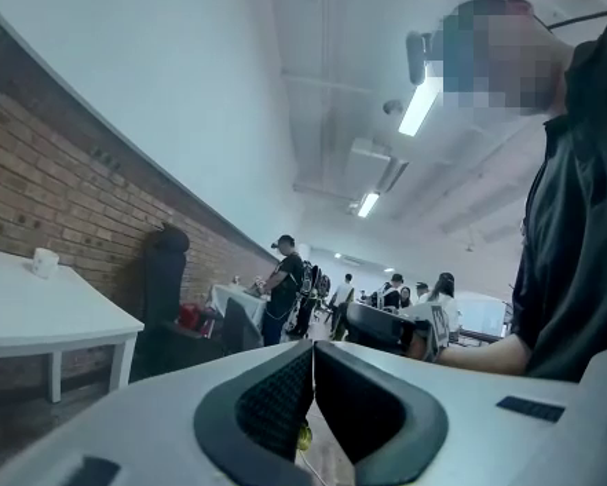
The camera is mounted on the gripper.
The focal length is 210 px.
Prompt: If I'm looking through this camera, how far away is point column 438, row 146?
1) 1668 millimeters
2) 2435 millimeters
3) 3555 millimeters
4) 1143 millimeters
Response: 2

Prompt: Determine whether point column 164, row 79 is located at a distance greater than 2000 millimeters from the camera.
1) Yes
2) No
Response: 2

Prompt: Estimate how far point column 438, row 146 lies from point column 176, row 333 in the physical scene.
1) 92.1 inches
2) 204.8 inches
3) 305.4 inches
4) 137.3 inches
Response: 4

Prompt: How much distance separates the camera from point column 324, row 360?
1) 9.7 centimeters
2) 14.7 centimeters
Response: 1

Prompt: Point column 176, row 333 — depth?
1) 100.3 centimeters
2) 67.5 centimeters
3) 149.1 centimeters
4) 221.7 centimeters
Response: 1

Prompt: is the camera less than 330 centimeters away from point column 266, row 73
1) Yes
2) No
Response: 1

